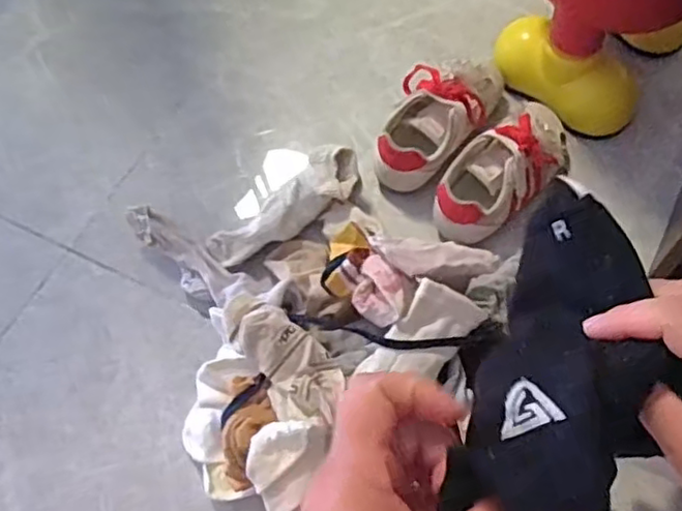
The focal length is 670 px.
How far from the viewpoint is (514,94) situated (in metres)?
0.831

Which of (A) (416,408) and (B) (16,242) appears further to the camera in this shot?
(B) (16,242)

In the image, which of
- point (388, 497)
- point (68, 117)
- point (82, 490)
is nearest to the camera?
point (388, 497)

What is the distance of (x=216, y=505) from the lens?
2.150 ft

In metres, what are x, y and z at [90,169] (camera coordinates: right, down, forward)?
(-0.293, -0.102, 0.856)

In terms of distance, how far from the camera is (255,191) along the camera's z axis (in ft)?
2.690

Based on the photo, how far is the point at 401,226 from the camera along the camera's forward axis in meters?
0.796

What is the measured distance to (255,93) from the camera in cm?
89.0

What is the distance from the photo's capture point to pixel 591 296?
11.65 inches

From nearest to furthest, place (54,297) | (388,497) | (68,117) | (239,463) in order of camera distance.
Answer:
(388,497) → (239,463) → (54,297) → (68,117)

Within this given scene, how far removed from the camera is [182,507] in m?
0.665

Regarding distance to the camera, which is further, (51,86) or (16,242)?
(51,86)

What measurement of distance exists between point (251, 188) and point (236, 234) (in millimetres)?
93

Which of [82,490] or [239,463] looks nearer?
[239,463]

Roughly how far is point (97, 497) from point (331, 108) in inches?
20.32

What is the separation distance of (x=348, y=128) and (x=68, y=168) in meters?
0.336

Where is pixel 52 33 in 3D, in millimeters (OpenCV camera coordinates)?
(-370, -288, 950)

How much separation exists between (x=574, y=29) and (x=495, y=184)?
0.203m

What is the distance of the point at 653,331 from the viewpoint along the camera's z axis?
0.261 m

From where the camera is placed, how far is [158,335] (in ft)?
2.471

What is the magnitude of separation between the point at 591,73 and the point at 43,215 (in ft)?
2.181

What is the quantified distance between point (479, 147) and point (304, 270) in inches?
9.32

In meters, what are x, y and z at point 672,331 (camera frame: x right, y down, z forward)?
(0.135, 0.031, 0.256)
